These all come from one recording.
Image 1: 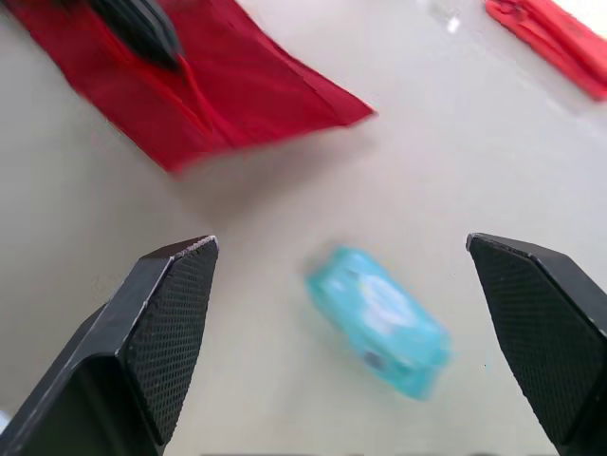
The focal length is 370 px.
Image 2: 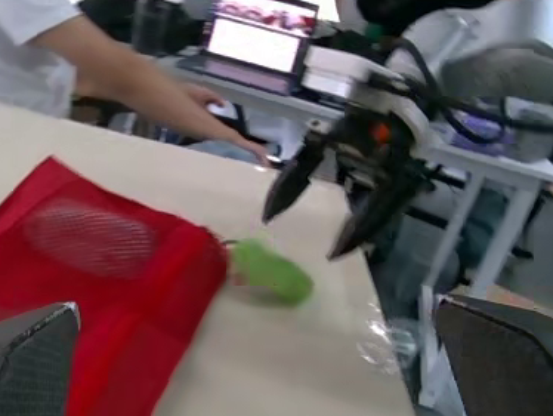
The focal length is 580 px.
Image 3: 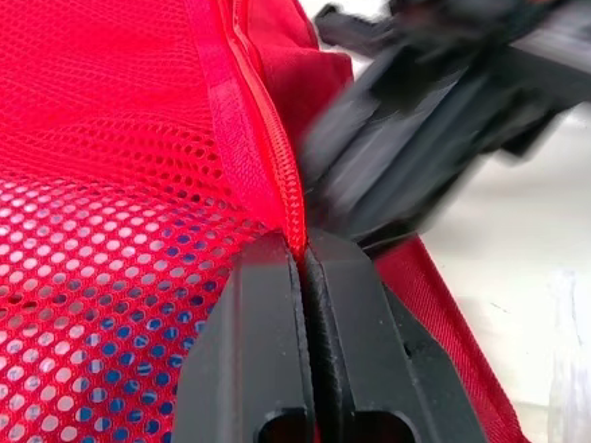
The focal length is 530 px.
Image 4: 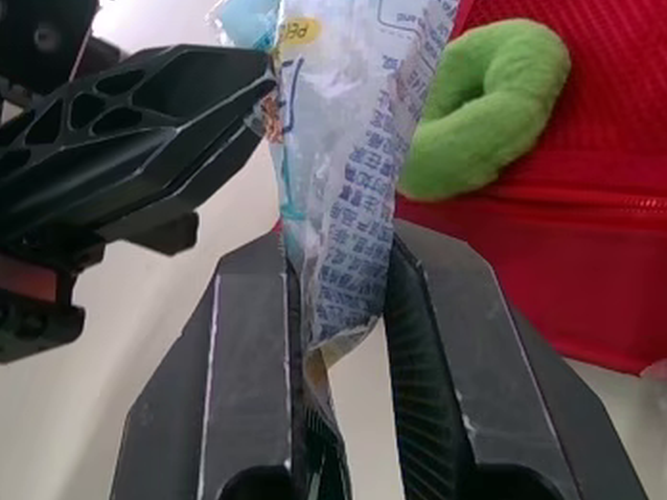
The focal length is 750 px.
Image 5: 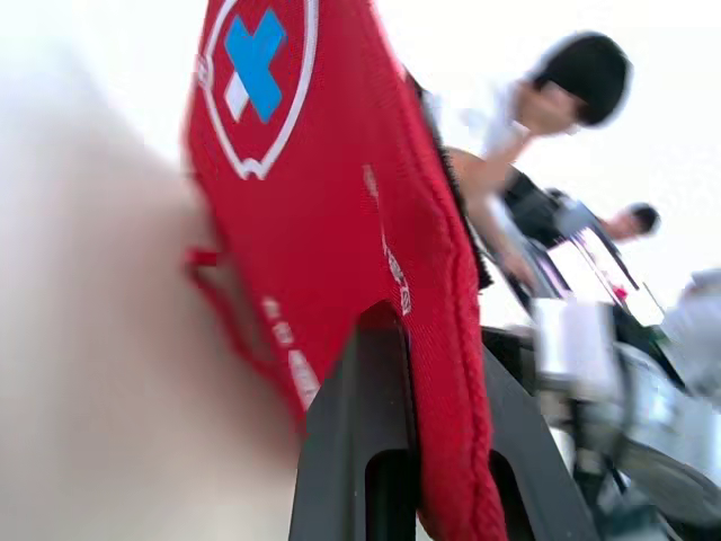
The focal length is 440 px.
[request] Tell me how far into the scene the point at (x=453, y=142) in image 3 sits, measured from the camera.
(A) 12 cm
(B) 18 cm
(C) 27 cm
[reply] (A) 12 cm
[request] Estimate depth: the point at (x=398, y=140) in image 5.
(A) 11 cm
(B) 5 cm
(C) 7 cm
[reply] (C) 7 cm
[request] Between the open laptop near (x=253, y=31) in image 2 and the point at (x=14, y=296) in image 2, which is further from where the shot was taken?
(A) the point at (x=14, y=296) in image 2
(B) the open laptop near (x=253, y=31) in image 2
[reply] (B) the open laptop near (x=253, y=31) in image 2
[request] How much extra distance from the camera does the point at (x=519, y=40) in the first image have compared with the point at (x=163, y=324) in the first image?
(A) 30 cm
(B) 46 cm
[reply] (B) 46 cm
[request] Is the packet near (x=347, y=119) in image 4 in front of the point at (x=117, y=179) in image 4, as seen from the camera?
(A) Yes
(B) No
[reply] (A) Yes
